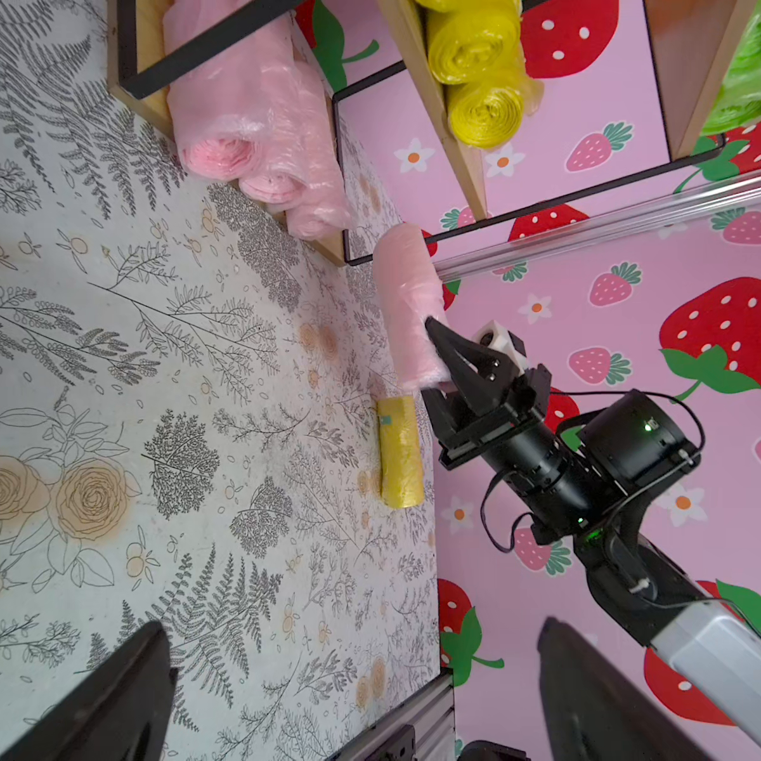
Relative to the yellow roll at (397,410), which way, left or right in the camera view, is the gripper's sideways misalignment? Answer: left
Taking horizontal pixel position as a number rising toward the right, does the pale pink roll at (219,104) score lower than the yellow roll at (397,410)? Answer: yes
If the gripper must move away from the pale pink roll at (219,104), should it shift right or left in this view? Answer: right
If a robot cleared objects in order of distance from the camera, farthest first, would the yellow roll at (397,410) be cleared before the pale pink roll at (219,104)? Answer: yes
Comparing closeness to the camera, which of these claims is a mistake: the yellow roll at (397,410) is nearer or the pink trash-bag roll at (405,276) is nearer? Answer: the yellow roll is nearer
